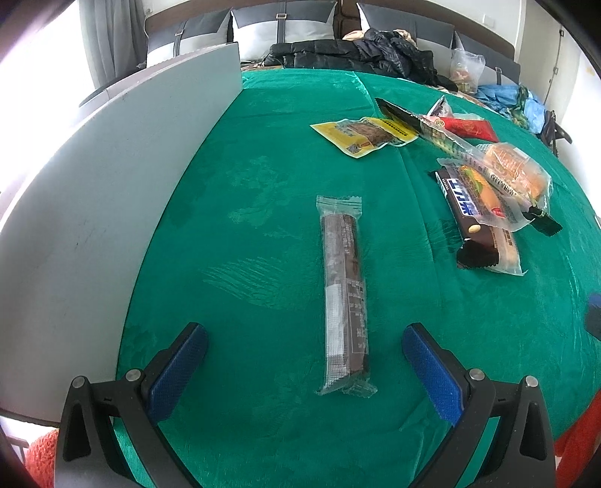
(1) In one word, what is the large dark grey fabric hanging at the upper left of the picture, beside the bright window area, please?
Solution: Curtain
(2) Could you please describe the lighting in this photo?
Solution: The scene is brightly lit, with very strong light coming from the left side.
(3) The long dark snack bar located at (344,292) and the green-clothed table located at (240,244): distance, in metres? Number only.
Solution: 0.074
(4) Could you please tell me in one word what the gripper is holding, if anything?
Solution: Nothing
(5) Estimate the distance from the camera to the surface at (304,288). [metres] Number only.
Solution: 0.127
